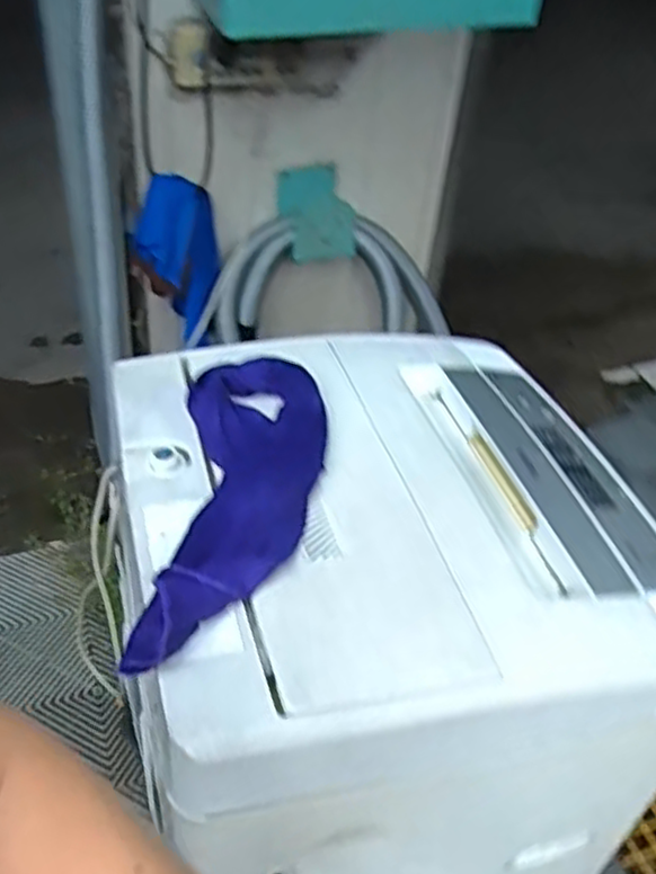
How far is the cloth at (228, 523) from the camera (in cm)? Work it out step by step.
Endpoints: (231, 363), (155, 669)
True size ≈ 27.8 cm
Apparent size = √((231 − 155)² + (669 − 363)²) = 315 px
Focal length ≈ 800 px
Depth = focal length × true size / apparent size = 800 × 27.8 / 315 = 70.6 cm
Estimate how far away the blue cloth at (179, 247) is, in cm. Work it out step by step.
Endpoints: (154, 174), (186, 340)
True size ≈ 26.1 cm
Apparent size = √((186 − 154)² + (340 − 174)²) = 169 px
Depth = focal length × true size / apparent size = 800 × 26.1 / 169 = 123.6 cm
